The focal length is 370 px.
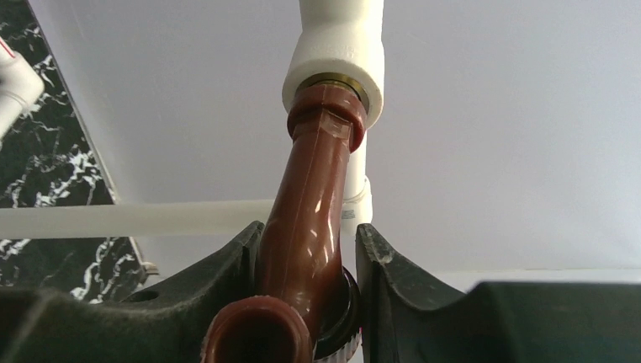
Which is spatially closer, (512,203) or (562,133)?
(562,133)

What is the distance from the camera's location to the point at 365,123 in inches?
5.23

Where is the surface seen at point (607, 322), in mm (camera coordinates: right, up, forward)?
(25, -12, 31)

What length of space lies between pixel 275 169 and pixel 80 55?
0.315 m

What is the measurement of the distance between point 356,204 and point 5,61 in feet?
1.346

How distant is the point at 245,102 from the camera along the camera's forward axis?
1.792 ft

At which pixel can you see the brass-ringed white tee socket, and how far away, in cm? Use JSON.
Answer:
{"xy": [335, 59], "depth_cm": 13.0}

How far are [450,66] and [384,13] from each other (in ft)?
0.391

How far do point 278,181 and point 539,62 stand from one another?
1.404ft

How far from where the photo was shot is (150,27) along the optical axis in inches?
19.36

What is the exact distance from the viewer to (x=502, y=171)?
0.587 meters

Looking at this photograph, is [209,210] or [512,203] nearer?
[209,210]

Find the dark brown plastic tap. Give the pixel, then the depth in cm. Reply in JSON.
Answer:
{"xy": [312, 165], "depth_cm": 11.2}

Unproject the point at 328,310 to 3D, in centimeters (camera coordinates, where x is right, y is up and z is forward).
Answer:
(0.2, -3.5, 9.8)

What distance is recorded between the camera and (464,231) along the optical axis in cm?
65.3

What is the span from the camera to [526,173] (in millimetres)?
588

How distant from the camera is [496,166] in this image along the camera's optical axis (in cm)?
58.3

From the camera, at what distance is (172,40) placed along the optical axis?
0.501 m
